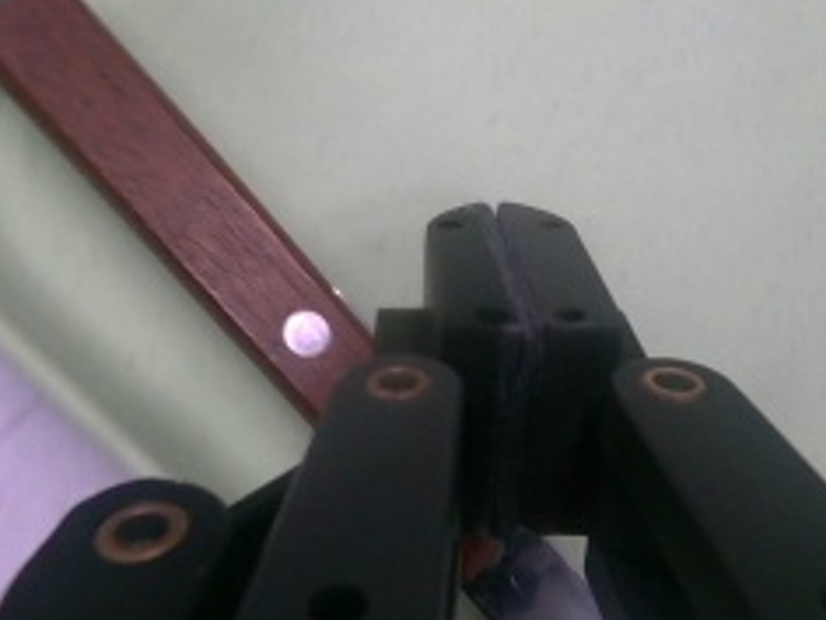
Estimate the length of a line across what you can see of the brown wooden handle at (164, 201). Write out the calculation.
Real size ~ 1.5 cm
Edge pixels: (137, 227), (214, 157)
Apparent size = sqrt((214 - 137)**2 + (227 - 157)**2) = 104 px
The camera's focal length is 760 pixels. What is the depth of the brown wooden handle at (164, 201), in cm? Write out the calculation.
Depth = focal length * real size / apparent size = 760 * 1.5 / 104 = 11.0 cm
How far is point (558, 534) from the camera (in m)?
0.089
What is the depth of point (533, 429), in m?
0.085
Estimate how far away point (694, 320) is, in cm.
11.4
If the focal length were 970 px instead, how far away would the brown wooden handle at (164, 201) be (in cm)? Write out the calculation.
Depth = focal length * real size / apparent size = 970 * 1.5 / 104 = 14.0 cm
